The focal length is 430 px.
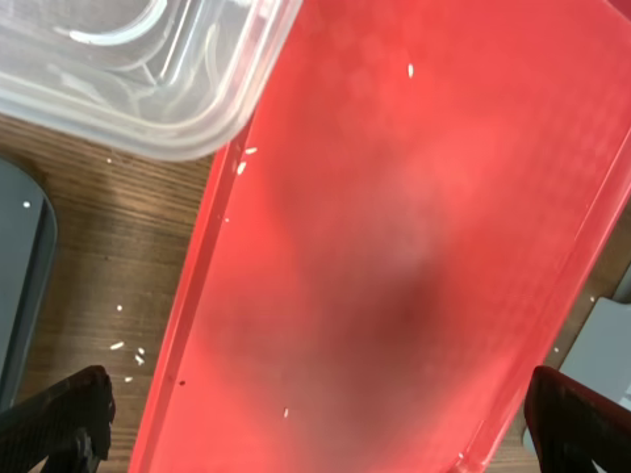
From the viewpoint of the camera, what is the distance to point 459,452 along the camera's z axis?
0.371 metres

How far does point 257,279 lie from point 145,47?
0.122 meters

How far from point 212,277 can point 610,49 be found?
0.289 m

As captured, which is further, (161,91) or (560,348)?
(560,348)

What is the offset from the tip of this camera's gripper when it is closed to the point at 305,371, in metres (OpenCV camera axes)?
(-0.007, 0.051, 0.174)

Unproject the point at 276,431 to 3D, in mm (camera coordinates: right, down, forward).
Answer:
(-25, 128, 278)

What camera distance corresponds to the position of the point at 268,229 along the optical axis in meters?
0.225

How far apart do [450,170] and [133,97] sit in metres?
0.177

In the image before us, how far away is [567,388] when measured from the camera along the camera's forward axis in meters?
0.080

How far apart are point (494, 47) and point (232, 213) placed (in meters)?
0.174

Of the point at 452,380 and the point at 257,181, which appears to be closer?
the point at 257,181

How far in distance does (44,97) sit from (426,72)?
191 mm

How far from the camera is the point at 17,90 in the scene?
86 mm

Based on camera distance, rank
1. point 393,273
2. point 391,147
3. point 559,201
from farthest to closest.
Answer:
point 559,201, point 393,273, point 391,147

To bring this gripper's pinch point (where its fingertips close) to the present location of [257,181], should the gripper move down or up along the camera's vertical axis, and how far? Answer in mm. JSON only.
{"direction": "up", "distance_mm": 61}

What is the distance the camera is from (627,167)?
308 millimetres

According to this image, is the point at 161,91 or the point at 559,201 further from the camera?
the point at 559,201

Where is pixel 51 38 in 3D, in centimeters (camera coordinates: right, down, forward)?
(-9.9, -7.4, 16.1)

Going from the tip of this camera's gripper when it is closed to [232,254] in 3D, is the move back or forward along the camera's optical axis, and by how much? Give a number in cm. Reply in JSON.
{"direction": "forward", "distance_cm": 12.7}

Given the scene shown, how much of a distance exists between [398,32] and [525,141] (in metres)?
0.118

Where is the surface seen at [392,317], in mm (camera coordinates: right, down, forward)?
(51, 54, 282)

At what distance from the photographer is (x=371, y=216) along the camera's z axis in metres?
0.246

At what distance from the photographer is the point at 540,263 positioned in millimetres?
323

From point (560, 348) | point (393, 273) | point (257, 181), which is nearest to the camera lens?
point (257, 181)

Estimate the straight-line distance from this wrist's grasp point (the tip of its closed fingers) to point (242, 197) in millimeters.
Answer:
135

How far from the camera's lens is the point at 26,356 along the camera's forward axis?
0.662 ft

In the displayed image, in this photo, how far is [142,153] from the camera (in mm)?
95
